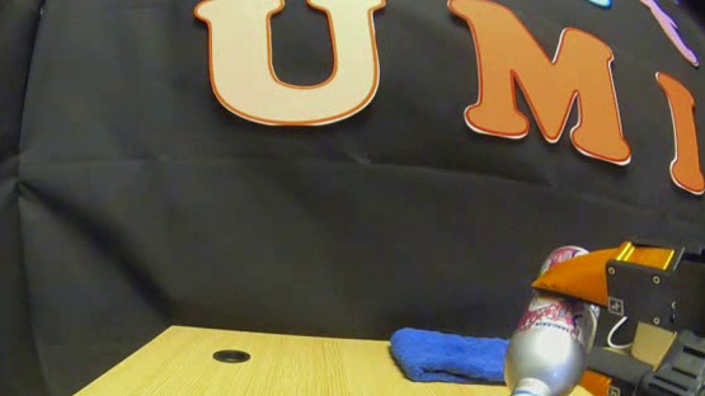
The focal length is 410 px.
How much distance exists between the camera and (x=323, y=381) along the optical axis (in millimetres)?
476

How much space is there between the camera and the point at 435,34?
66.4 cm

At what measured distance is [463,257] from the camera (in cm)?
67.1

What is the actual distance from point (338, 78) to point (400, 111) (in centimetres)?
11.6

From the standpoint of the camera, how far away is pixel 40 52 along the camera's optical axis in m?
0.554

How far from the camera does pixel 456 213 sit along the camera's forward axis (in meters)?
0.670

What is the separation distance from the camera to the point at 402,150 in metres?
0.666

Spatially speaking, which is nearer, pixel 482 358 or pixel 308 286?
pixel 482 358

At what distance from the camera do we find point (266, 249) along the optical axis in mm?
655

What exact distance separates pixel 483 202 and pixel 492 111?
0.175 m

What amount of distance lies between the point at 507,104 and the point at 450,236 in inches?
11.08

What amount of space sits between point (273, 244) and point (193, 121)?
0.883 ft

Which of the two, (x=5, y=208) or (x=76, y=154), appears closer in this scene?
(x=5, y=208)

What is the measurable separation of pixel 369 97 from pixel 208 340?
0.529 metres

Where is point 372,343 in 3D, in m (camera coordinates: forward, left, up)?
(0.664, -0.046, -0.275)

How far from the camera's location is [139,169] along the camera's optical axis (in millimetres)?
612

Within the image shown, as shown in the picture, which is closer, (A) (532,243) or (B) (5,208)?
(B) (5,208)

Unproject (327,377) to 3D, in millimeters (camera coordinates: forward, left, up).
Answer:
(493, 22, -266)

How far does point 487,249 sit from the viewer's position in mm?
672

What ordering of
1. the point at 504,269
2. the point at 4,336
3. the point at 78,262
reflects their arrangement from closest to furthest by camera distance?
the point at 4,336, the point at 78,262, the point at 504,269

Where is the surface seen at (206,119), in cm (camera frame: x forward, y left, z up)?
(63.8, 22.7, 15.4)

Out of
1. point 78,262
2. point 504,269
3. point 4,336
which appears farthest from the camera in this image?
point 504,269

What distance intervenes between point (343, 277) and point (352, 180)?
0.179m
